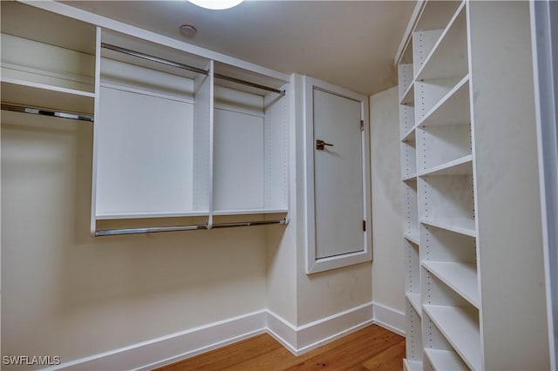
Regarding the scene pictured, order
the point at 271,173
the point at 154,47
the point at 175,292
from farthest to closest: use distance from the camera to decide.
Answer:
the point at 271,173
the point at 175,292
the point at 154,47

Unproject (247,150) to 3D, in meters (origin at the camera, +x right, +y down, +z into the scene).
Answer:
(-0.28, -0.31, 2.30)

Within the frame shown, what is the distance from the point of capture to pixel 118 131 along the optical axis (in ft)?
5.80

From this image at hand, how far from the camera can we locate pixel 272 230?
2.33 metres

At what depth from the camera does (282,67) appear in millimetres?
2031

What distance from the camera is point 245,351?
2.01m

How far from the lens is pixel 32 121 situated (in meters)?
1.52

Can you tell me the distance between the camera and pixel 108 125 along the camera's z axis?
1.74 m

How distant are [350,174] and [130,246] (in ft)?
6.06

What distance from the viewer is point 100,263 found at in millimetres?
1689

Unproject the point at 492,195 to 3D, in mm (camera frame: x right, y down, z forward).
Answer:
(708, 33, 872)

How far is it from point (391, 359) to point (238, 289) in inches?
49.8

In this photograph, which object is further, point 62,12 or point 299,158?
point 299,158

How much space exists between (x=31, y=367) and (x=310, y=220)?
6.32ft

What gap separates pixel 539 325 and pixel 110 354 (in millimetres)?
2175

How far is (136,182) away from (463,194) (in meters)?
2.05

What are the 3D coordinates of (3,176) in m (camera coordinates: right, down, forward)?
(-1.53, -0.05, 1.46)

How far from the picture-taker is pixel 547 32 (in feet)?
1.87

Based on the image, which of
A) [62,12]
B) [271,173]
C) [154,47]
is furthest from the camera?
[271,173]

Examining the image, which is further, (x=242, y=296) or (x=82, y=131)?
(x=242, y=296)

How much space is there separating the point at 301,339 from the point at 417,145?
1612mm

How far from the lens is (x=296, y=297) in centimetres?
202
